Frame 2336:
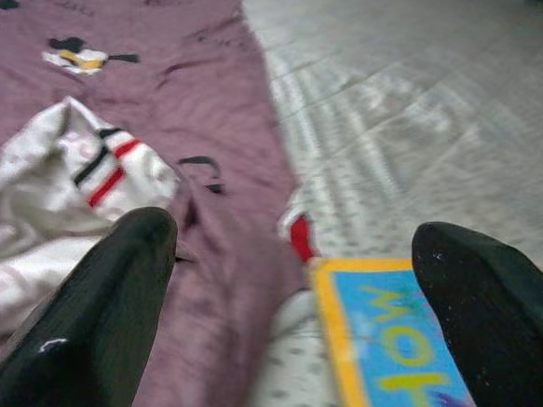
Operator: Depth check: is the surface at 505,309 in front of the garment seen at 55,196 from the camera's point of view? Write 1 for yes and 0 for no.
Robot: 1
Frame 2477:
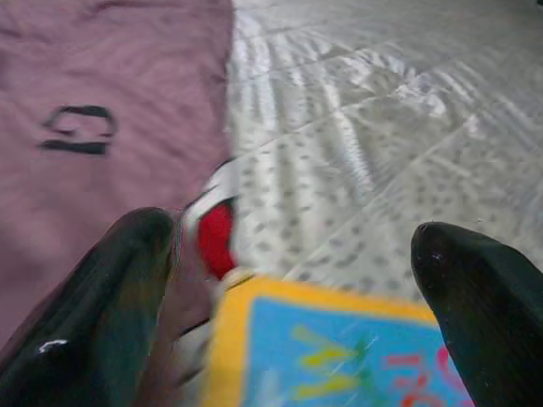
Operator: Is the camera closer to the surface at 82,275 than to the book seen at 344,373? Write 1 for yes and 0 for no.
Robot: 1
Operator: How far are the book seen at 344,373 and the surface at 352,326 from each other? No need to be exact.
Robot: 3 centimetres
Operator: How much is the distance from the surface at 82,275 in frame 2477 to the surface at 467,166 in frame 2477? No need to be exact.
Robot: 37 centimetres
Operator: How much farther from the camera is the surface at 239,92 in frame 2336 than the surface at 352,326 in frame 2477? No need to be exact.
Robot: 30 centimetres
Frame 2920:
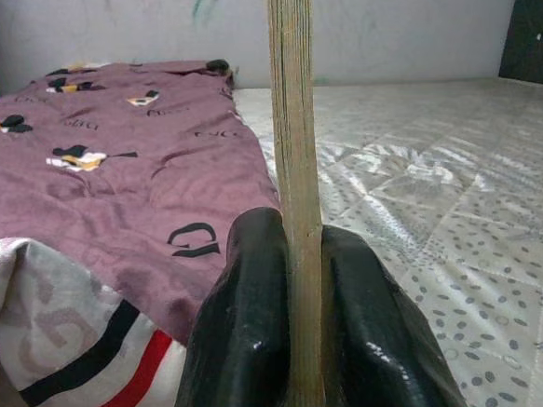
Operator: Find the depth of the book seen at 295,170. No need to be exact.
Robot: 9 centimetres
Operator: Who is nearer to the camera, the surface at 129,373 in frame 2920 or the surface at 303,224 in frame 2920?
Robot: the surface at 303,224 in frame 2920
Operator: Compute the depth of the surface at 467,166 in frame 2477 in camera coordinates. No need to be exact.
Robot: 36 centimetres
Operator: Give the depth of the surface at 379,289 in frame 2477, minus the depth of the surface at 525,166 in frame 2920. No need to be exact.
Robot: -36 centimetres
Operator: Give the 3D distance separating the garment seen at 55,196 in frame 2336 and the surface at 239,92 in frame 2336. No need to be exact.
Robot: 30 centimetres
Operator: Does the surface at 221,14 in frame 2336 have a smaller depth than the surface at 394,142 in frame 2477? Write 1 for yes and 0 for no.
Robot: 0
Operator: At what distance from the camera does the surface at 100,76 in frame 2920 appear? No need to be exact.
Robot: 117 centimetres
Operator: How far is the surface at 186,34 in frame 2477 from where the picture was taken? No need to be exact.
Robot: 40 centimetres
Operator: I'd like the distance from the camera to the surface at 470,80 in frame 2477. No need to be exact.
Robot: 56 centimetres
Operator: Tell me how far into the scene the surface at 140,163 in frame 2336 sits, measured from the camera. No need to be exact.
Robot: 24 centimetres
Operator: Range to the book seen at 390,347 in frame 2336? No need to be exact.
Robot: 26 centimetres
